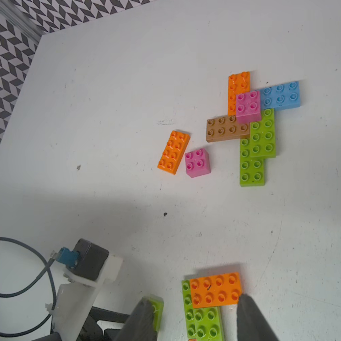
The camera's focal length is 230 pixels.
Query: Am I right that the loose pink square at column 197, row 162 is wider than 18 mm? Reply YES or NO.
Result: YES
Query: How far off is the loose pink square at column 197, row 162 from whoever took this picture (mm)? Number only.
Result: 312
